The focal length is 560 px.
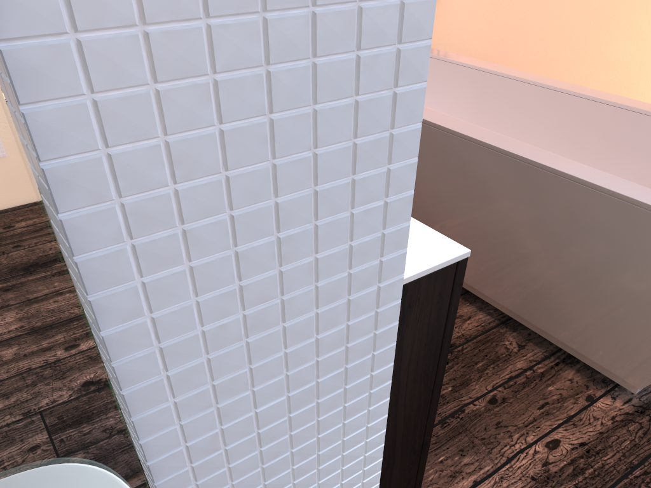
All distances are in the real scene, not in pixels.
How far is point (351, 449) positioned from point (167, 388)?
185 mm

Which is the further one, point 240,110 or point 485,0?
point 485,0

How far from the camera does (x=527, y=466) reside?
1.56m

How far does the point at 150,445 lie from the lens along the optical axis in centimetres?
28

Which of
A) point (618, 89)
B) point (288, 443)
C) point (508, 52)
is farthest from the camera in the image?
point (508, 52)

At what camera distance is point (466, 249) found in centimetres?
82

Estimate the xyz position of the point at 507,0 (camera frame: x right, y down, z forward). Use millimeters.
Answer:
(1300, -1897, 4022)

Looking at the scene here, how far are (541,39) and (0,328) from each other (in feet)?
14.3

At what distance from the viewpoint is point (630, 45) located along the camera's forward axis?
343 centimetres

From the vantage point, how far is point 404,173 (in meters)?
0.27

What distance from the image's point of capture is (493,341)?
197cm

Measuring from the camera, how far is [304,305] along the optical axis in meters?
0.28

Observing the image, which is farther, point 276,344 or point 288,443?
point 288,443

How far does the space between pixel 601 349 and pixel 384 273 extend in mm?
1627

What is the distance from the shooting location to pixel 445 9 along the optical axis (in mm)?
4488

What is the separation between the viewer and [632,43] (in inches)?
135

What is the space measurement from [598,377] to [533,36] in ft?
9.67

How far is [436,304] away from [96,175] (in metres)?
0.71

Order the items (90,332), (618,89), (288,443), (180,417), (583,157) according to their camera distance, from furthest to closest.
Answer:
(618,89) → (583,157) → (288,443) → (180,417) → (90,332)

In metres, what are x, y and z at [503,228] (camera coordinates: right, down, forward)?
(0.57, -0.12, 1.81)

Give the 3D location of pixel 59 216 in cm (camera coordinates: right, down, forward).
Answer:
(-9, -2, 19)

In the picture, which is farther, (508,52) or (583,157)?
(508,52)

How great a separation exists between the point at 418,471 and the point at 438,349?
390 mm
